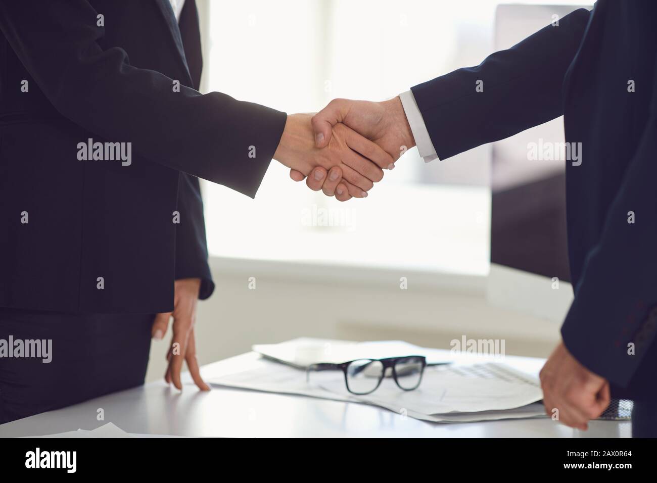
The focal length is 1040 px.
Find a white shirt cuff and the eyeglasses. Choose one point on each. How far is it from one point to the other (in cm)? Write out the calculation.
White shirt cuff: pixel (418, 127), depth ≈ 145.3 cm
Eyeglasses: pixel (370, 373), depth ≈ 149.8 cm
Difference in the image plane ≈ 35.6 cm
Depth difference = 149.8 − 145.3 = 4.5 cm
Distance = √(difference in the image plane² + depth difference²) = √(35.6² + 4.5²) = 35.9 cm
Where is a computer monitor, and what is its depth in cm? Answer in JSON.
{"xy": [529, 196], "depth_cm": 161.4}
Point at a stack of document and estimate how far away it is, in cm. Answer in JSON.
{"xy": [423, 402], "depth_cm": 135.6}
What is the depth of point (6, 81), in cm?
129.8
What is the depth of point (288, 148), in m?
1.461
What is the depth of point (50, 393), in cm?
129.5
